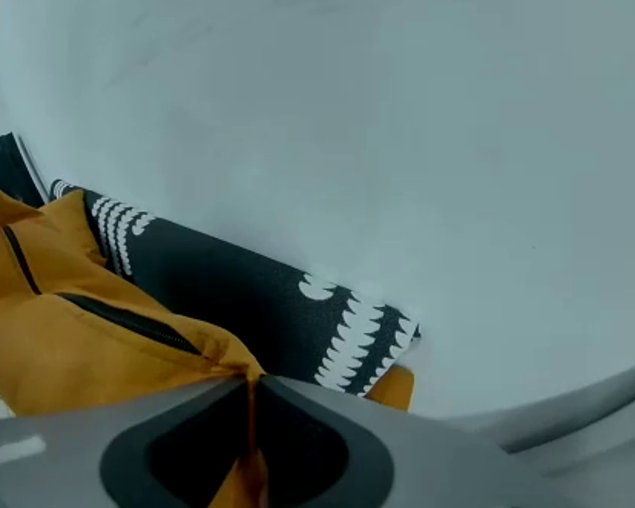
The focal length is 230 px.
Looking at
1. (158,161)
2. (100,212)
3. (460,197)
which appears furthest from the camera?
(100,212)

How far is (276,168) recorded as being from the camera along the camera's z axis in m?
0.25

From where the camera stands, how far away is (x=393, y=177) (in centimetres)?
20.7

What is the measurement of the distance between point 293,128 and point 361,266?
0.17 meters

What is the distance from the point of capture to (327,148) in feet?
0.70

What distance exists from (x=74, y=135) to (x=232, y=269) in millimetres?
649

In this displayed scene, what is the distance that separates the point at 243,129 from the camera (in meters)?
0.23

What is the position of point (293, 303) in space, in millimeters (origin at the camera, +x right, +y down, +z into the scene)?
(-29, 62, 287)

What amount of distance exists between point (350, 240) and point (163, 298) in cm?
38.6

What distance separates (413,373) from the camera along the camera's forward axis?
344 mm

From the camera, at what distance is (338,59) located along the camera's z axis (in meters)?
0.16

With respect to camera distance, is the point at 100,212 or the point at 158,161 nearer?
the point at 158,161

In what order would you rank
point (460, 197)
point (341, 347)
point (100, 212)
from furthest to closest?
1. point (100, 212)
2. point (341, 347)
3. point (460, 197)

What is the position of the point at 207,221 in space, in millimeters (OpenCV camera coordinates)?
(-178, -56, 350)

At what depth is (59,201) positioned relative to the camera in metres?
0.40

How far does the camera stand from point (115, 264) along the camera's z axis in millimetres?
454

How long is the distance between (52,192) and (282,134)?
4.017ft

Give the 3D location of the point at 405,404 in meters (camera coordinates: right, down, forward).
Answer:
(0.140, 0.216, 0.307)

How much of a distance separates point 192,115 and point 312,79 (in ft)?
0.54

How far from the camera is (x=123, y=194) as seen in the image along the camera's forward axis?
43.0 cm

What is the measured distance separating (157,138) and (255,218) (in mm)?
209

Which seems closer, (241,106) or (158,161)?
(241,106)

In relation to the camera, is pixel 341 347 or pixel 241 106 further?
pixel 341 347
